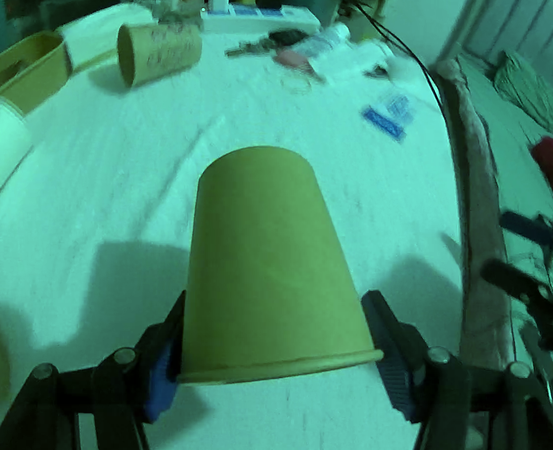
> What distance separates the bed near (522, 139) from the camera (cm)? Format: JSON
{"value_cm": 108.6}
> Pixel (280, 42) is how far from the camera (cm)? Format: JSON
{"value_cm": 37.1}
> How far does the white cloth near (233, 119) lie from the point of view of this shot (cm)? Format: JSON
{"value_cm": 28.1}
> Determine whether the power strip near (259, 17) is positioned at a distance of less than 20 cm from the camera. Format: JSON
{"value": false}
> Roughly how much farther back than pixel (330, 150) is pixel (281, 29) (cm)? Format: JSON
{"value_cm": 11.3}
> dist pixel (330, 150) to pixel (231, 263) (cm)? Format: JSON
{"value_cm": 22.5}
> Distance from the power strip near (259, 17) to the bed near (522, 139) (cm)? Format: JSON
{"value_cm": 145.1}
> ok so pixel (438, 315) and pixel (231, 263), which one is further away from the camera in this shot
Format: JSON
{"value": "pixel (438, 315)"}
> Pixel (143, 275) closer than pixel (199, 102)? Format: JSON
{"value": true}
